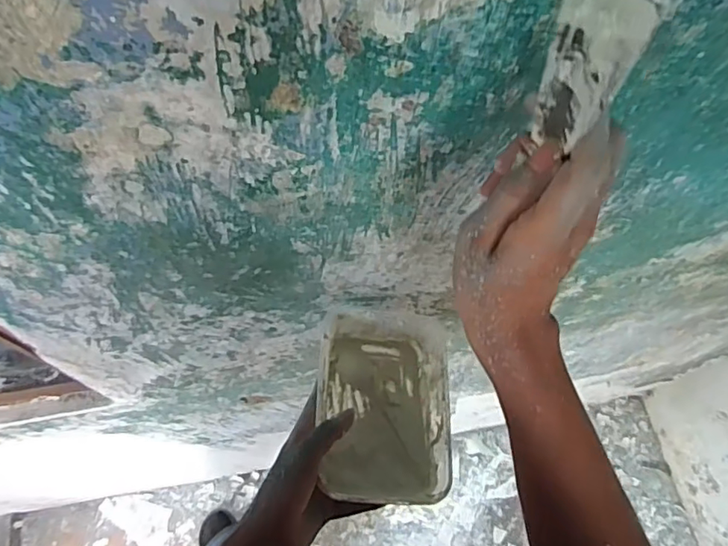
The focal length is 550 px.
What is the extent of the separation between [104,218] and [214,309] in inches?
6.77

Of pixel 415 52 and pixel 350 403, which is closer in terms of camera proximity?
pixel 415 52

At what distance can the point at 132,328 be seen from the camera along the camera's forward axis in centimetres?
51.0

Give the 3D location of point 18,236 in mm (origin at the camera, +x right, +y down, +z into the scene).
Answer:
(-218, -23, 349)

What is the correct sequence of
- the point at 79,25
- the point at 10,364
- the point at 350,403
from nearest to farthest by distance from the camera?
the point at 79,25, the point at 350,403, the point at 10,364

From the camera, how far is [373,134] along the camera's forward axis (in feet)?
1.060

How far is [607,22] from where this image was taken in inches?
8.24

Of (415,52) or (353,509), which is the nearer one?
(415,52)

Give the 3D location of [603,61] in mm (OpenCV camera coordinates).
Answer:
(94, -83, 217)

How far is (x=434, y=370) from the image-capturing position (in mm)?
532

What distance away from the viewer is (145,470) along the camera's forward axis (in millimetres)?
1476

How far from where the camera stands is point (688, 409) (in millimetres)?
1308

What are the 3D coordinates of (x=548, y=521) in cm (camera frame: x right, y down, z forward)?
(12.0, 16.1, 36.1)

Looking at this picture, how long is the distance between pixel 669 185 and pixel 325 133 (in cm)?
29.1

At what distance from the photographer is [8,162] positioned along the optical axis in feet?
0.953

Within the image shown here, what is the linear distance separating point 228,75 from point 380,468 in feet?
1.243

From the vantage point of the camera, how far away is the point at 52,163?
29.8cm

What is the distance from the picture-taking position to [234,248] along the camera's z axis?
16.17 inches

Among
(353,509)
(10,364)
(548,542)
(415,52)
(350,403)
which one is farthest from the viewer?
(10,364)

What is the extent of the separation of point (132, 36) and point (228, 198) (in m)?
0.130

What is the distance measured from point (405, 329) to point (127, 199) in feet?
0.992

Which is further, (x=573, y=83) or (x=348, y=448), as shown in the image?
(x=348, y=448)

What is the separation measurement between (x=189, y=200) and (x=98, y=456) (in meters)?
1.318
